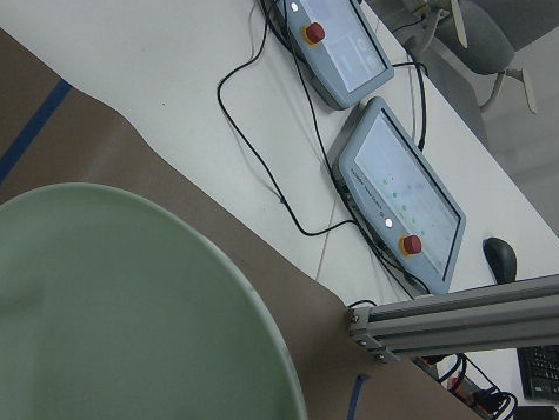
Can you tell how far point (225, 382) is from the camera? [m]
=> Roughly 0.204 m
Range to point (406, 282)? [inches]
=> Roughly 35.3 in
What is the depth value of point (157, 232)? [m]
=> Roughly 0.216 m
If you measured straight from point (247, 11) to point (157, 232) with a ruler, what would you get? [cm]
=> Roughly 65.5 cm
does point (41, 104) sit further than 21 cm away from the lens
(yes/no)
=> Yes
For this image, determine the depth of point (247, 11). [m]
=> Roughly 0.796 m
